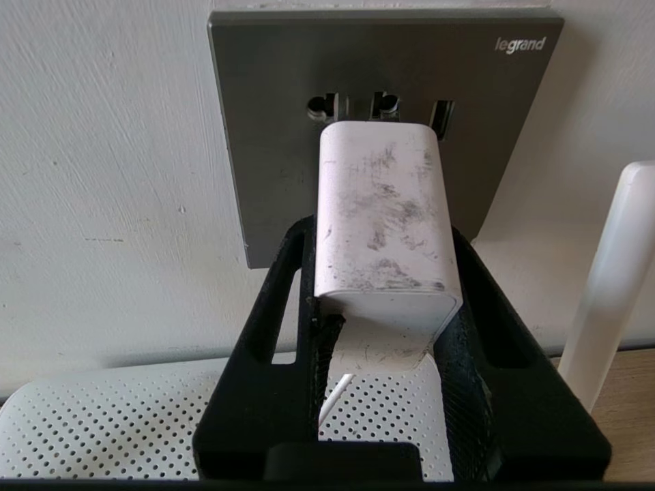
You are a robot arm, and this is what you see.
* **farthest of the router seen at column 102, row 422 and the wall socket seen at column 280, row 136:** The router.
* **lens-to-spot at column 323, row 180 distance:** 4.2 inches.
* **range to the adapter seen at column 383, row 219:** 3.9 inches.
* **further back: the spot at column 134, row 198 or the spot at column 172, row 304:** The spot at column 172, row 304.
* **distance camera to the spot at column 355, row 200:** 4.0 inches.
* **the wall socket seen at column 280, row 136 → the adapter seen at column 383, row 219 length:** 1.8 inches.
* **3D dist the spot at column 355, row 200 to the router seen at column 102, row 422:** 6.8 inches.
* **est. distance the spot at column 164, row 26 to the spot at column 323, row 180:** 2.2 inches.
